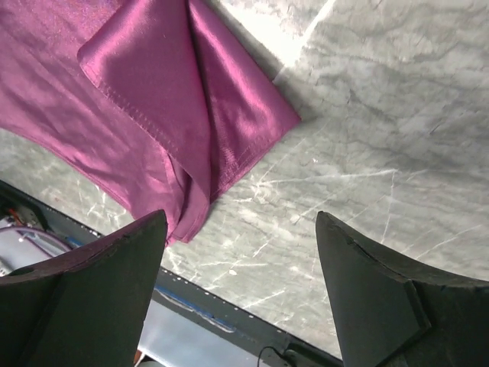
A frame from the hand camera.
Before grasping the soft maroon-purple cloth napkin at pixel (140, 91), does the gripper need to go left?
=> yes
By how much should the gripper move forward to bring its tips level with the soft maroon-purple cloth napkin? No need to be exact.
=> 6 centimeters
